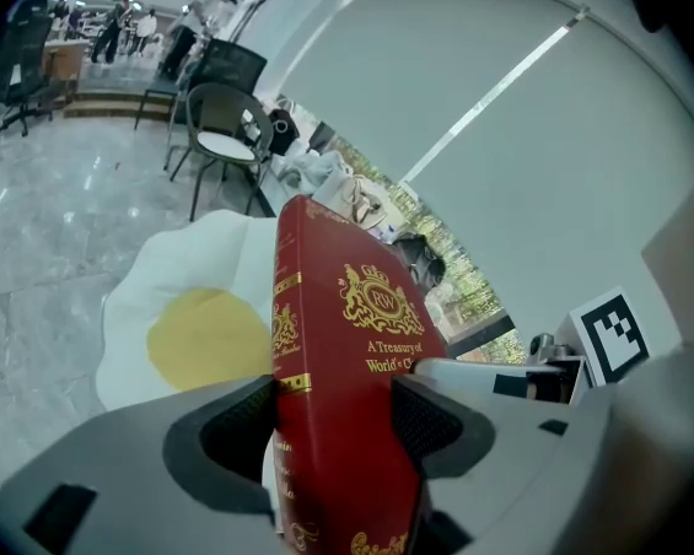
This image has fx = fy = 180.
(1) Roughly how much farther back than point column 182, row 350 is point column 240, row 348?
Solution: 11.1 centimetres
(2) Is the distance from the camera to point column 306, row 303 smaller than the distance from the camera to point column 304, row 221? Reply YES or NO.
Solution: YES
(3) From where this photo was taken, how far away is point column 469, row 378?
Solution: 9.6 centimetres
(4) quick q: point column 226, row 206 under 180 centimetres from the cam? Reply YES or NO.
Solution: YES
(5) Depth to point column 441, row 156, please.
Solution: 74.4 centimetres
